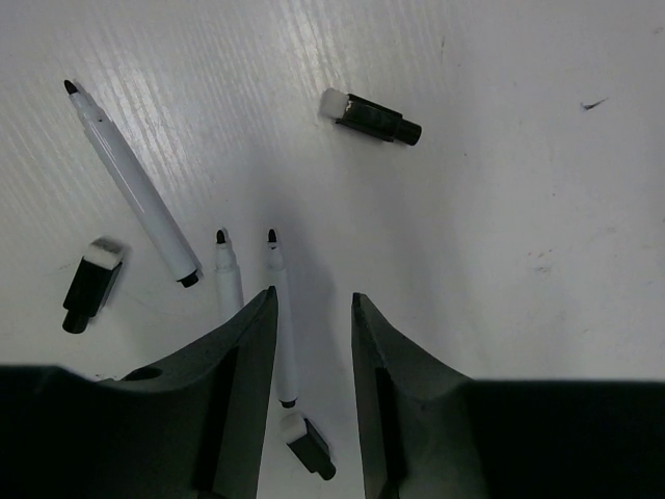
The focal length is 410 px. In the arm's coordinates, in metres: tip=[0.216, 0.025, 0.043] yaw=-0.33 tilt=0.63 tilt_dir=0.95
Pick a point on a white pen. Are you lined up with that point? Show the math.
White pen: pixel (114, 151)
Going straight down, the gripper lands at: (301, 269)
Gap right in the image: about -0.072 m
Gap up in the image: about 0.052 m
Image right, in the arm's axes = (cos(yaw), sin(yaw)) = (cos(-0.33), sin(-0.33)) = (0.946, -0.324)
Image up, in the arm's axes = (-sin(yaw), cos(yaw)) = (0.324, 0.946)
Move = gap right * image right + gap up * image up = -0.072 * (0.946, -0.324) + 0.052 * (0.324, 0.946) = (-0.051, 0.073) m
Target = tip + move = (0.216, 0.025) + (-0.051, 0.073) = (0.165, 0.098) m
Length of the move = sqrt((-0.051)^2 + 0.073^2) = 0.089 m
Lined up (within 0.02 m)? 0.089 >= 0.02, so no
